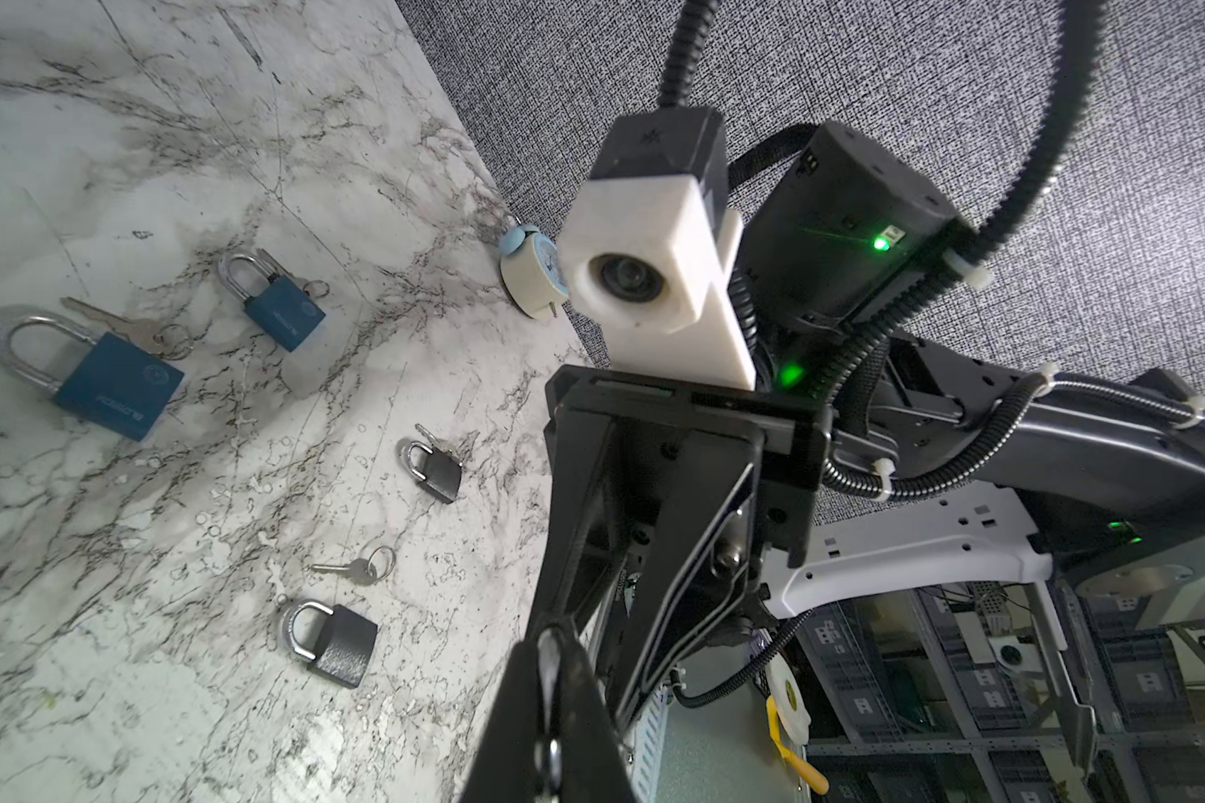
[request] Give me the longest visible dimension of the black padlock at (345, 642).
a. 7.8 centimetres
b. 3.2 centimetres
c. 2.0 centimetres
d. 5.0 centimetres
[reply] d. 5.0 centimetres
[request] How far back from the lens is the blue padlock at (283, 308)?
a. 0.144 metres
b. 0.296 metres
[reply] b. 0.296 metres
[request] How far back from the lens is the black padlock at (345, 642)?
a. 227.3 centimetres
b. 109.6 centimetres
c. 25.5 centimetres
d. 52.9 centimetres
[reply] c. 25.5 centimetres
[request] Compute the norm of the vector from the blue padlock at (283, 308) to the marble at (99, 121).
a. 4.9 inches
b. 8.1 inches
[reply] a. 4.9 inches
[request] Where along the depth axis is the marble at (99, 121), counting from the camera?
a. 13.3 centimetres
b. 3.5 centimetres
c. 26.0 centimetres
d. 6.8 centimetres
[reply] c. 26.0 centimetres
